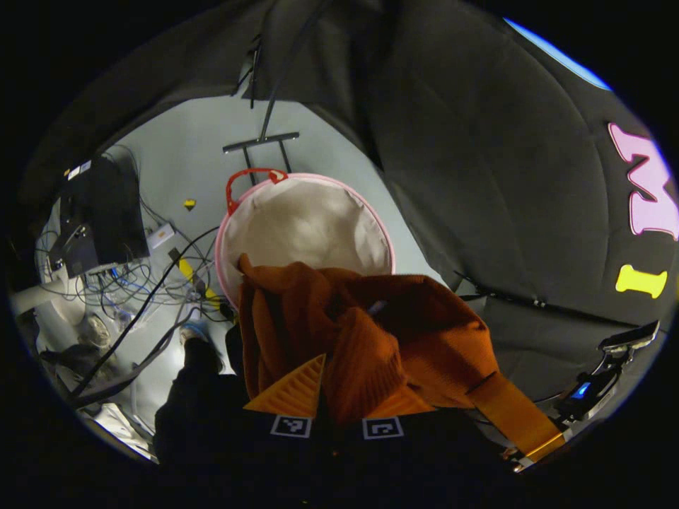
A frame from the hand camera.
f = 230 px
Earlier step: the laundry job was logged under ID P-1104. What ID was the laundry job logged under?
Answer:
P-1104
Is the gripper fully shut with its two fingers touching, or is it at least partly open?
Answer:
At least partly open
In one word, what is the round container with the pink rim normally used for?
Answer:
Storage
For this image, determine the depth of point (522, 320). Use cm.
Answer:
About 73.4 cm
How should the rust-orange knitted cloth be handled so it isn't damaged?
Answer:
Grip gently and avoid snagging it
